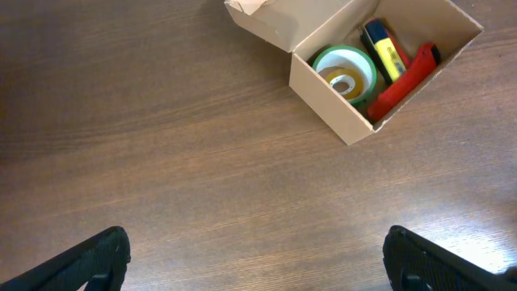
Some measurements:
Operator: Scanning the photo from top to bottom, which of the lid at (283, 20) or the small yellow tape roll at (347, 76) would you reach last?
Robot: The small yellow tape roll
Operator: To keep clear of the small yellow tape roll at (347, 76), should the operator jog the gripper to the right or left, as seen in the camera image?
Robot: Left
